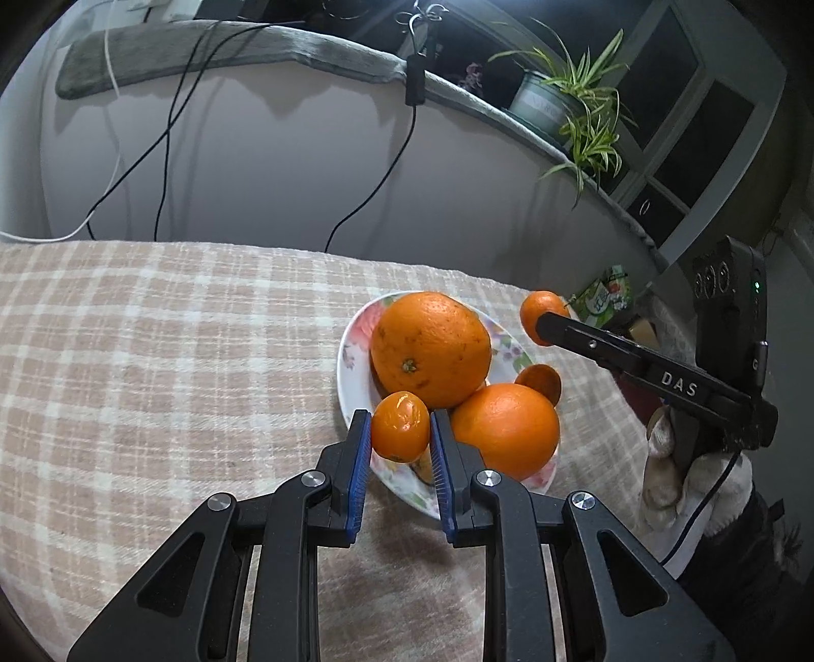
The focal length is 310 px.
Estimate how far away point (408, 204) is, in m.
0.43
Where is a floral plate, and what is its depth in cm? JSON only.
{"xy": [351, 377], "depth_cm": 17.5}
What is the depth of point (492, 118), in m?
0.33
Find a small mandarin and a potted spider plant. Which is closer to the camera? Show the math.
Small mandarin: pixel (400, 428), depth ~ 11.5 cm
Potted spider plant: pixel (574, 106), depth ~ 35.7 cm
Comparison: 11.5 < 35.7
Closer: small mandarin
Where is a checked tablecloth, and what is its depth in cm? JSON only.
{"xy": [153, 357], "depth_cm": 15.0}
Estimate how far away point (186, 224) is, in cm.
32.9
